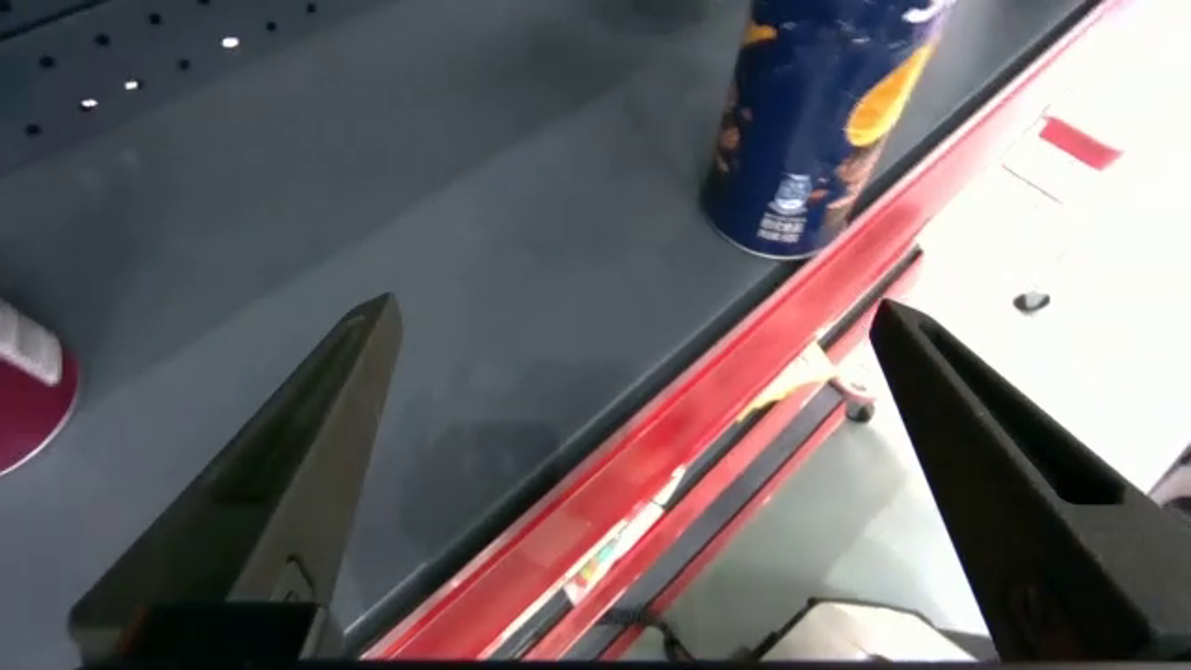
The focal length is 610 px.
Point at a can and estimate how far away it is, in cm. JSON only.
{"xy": [832, 56], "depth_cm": 19.6}
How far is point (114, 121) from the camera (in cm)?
31.0
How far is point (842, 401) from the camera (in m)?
1.152
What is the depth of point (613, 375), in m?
0.239
